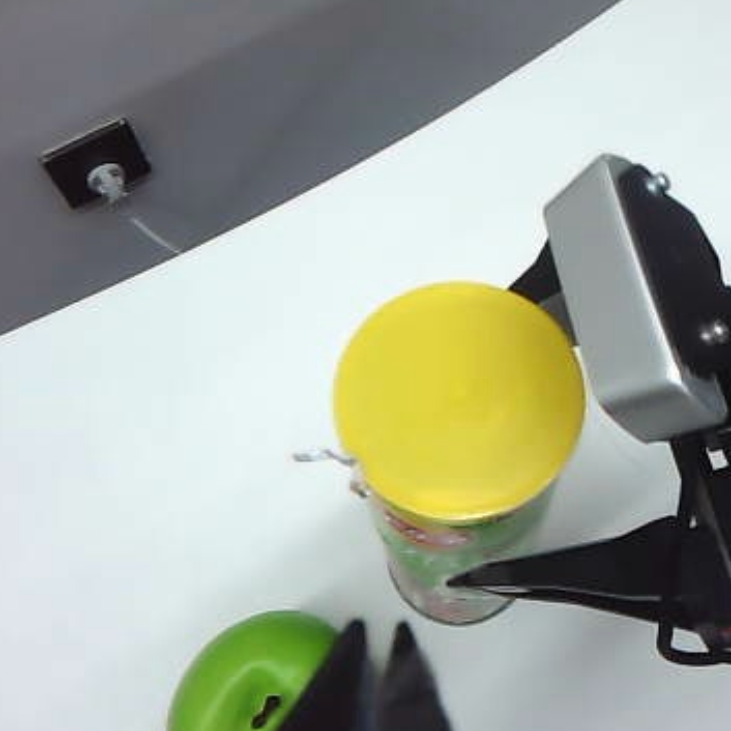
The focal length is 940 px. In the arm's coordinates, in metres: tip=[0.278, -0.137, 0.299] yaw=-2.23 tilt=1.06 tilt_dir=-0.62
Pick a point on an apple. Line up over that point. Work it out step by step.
Apple: pixel (247, 721)
Where the gripper would land: below the picture
Gap right in the picture ≈ -0.086 m
Gap up in the picture ≈ 0.027 m
Picture right, in the arm's axes = (cos(yaw), sin(yaw)) = (cos(-2.23), sin(-2.23)) = (-0.612, -0.790)
Picture up, in the arm's axes = (-sin(yaw), cos(yaw)) = (0.790, -0.612)
Move = gap right * picture right + gap up * picture up = -0.086 * (-0.612, -0.790) + 0.027 * (0.790, -0.612) = (0.074, 0.051) m
Goal = tip + move = (0.278, -0.137) + (0.074, 0.051) = (0.352, -0.086) m
Length of the move = sqrt(0.074^2 + 0.051^2) = 0.090 m
Lined up to begin with (within 0.02 m)? 0.090 >= 0.02, so no
